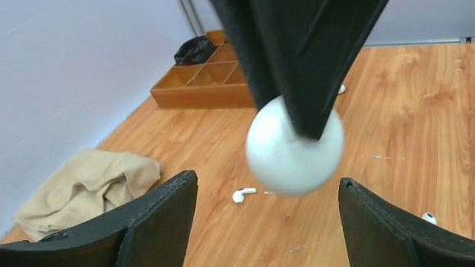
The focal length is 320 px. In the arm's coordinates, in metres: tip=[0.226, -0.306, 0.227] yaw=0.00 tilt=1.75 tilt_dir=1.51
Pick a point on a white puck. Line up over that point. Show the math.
White puck: at (296, 159)
Spot straight below the gripper: (265, 181)
Gap right in the picture ~ 0.017 m
Gap up in the picture ~ -0.002 m
Picture right, in the arm's axes = (cos(yaw), sin(yaw)) = (cos(0.00), sin(0.00)) = (1.000, 0.000)
Picture up, in the arm's axes = (-sin(yaw), cos(yaw)) = (0.000, 1.000)
Move = gap right * picture right + gap up * picture up = 0.017 * (1.000, 0.000) + (-0.002) * (0.000, 1.000) = (0.017, -0.002) m
Goal = tip + move = (0.226, -0.306) + (0.017, -0.002) = (0.243, -0.308) m
Length of the move = sqrt(0.017**2 + (-0.002)**2) = 0.017 m
Lined up before the move (within 0.02 m)? 0.017 < 0.02, so yes
